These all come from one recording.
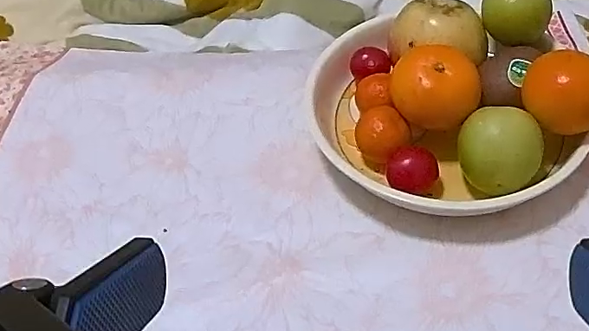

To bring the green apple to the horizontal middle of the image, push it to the left.
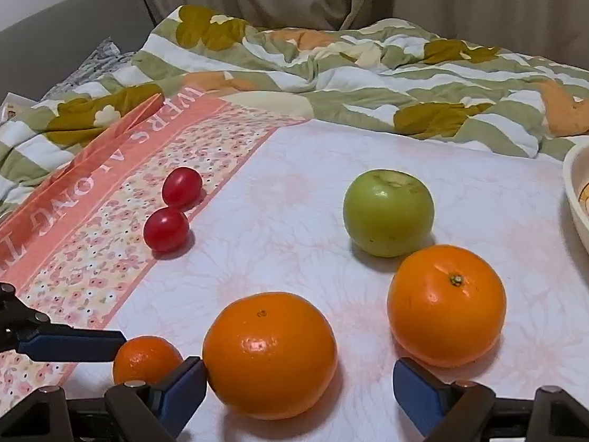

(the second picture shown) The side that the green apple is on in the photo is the right.
